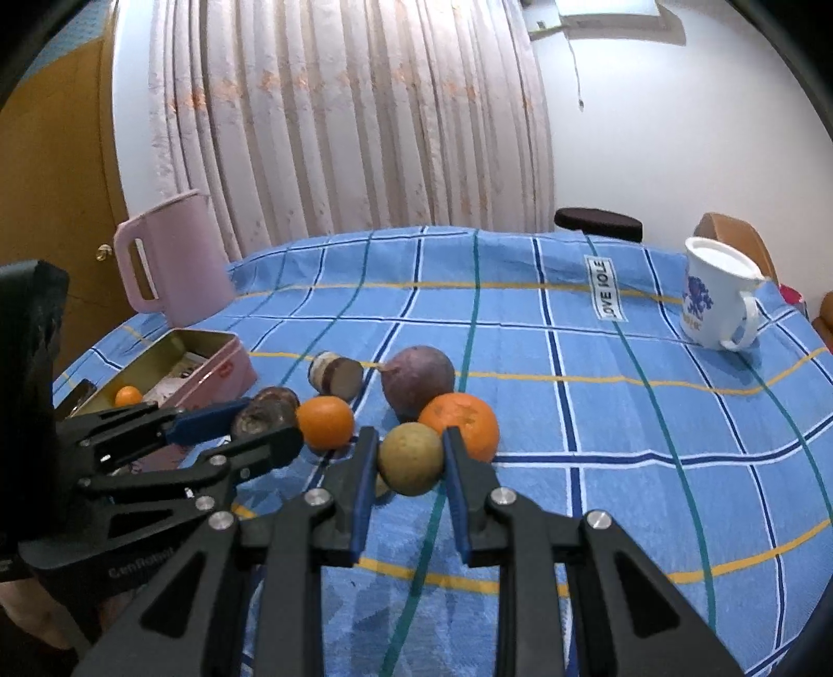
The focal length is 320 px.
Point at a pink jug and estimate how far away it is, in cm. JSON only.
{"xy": [186, 257], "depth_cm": 40.1}
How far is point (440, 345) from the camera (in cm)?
28.6
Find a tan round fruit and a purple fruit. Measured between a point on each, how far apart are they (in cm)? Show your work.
Tan round fruit: at (412, 461), depth ≈ 10.4 cm
Purple fruit: at (420, 374), depth ≈ 18.9 cm
Gap in the image plane ≈ 2.6 cm
Depth gap = 18.9 - 10.4 = 8.5 cm
Total distance = sqrt(gap in the image plane^2 + depth gap^2) = sqrt(2.6^2 + 8.5^2) = 8.9 cm
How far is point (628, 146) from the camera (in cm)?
147.5
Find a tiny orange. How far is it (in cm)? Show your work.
Location: (325, 419)
Edges: (320, 395), (332, 449)
Apparent size = sqrt((332 - 320)^2 + (449 - 395)^2) = 55 px
Actual size ≈ 3.5 cm
Depth = focal length * actual size / apparent size = 320 * 3.5 / 55 = 20.4 cm
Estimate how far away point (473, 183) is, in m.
1.586
